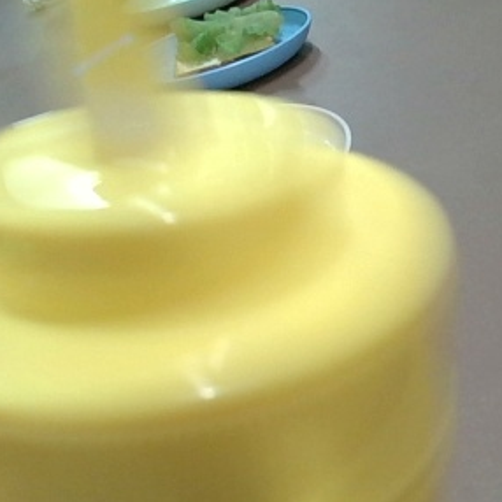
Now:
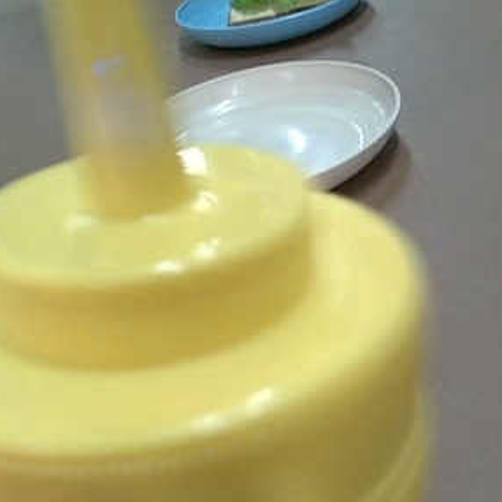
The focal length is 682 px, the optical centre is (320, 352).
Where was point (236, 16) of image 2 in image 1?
[182, 68]
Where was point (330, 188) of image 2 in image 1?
hidden
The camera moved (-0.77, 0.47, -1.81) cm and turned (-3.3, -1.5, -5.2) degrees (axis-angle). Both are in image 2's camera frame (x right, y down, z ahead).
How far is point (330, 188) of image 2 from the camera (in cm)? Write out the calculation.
Same point in image 1: hidden, so can't triangulate
Depth by eye ≈ 40.4 cm
